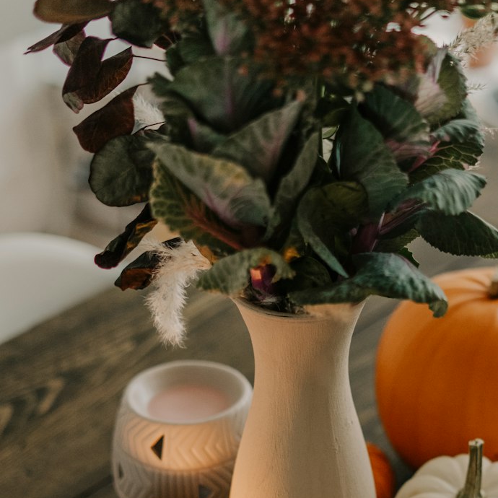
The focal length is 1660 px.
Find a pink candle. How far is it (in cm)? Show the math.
Position in the image: (188, 403)
Endpoints: (147, 407), (229, 399)
Apparent size = √((229 − 147)² + (407 − 399)²) = 82 px
Actual size ≈ 5.8 cm
Depth = focal length × actual size ÷ apparent size = 1660 × 5.8 ÷ 82 = 117.4 cm
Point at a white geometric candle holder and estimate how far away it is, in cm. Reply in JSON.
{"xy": [180, 436], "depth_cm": 111.8}
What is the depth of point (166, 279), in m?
0.996
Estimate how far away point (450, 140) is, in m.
0.961
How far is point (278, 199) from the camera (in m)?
0.907
